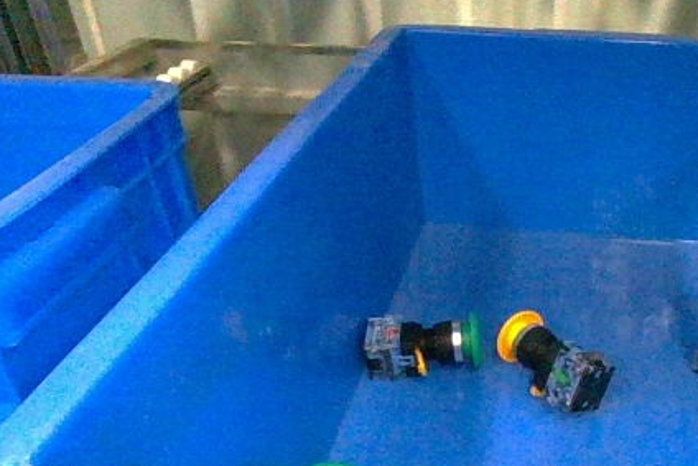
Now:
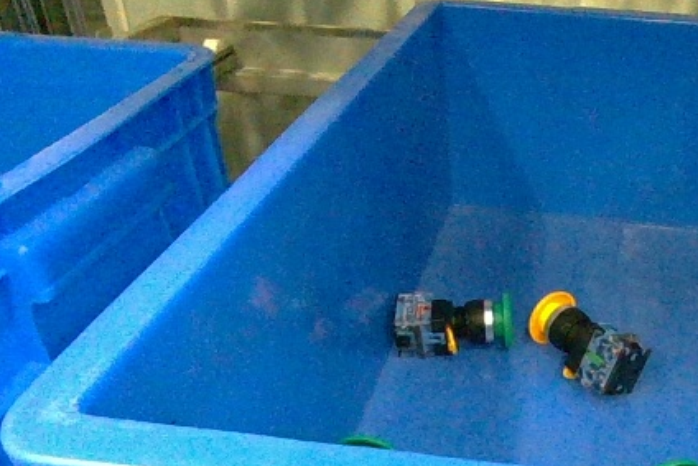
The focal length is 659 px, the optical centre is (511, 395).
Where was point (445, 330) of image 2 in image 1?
[414, 352]
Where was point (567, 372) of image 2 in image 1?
[534, 391]
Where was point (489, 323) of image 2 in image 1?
[458, 344]
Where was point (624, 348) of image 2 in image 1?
[588, 366]
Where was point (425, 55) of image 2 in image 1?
[390, 81]
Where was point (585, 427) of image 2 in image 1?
[552, 444]
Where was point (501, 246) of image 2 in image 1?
[472, 264]
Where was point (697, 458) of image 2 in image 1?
out of view
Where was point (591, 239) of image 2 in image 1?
[562, 255]
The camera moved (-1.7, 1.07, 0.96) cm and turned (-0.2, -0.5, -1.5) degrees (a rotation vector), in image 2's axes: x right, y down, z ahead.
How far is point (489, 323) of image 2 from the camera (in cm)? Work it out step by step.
In image 1: (458, 344)
Lens distortion: small
Without the rotation = (458, 344) rotated by (0.2, 0.5, 1.5) degrees = (465, 340)
Shift in x = 465 - 489 = -24 px
Pixels from centre = 465 - 511 = -46 px
Depth = (focal length * move right - pixels from centre * move ahead) / shift = (659 * (-1.7) - (-46) * 0.96) / (-24) = (-1120.3 - (-44.16)) / (-24) = -1076.14 / (-24) = 44.8 cm
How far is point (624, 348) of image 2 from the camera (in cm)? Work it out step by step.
In image 1: (588, 366)
Lens distortion: small
Without the rotation = (588, 366) rotated by (0.2, 0.5, 1.5) degrees = (595, 366)
Shift in x = 595 - 624 = -29 px
Pixels from centre = 595 - 511 = 84 px
Depth = (focal length * move right - pixels from centre * move ahead) / shift = (659 * (-1.7) - 84 * 0.96) / (-29) = (-1120.3 - 80.64) / (-29) = -1200.94 / (-29) = 41.4 cm
